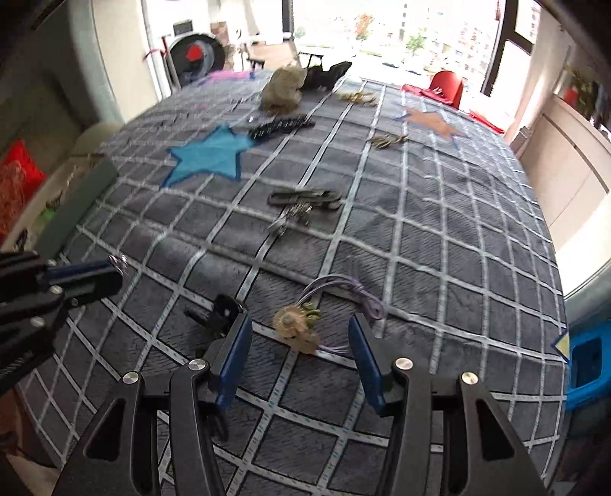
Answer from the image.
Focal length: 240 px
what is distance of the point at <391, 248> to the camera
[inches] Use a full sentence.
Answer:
The depth of the point at <391, 248> is 6.2 inches.
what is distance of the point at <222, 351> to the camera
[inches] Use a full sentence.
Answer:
The depth of the point at <222, 351> is 3.4 inches.
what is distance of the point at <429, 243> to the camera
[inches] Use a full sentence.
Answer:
The depth of the point at <429, 243> is 6.3 inches.
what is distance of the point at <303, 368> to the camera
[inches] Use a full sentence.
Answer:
The depth of the point at <303, 368> is 4.7 inches.
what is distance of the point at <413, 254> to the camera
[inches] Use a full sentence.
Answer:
The depth of the point at <413, 254> is 6.1 inches.
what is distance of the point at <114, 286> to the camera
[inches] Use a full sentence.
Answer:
The depth of the point at <114, 286> is 4.5 inches.
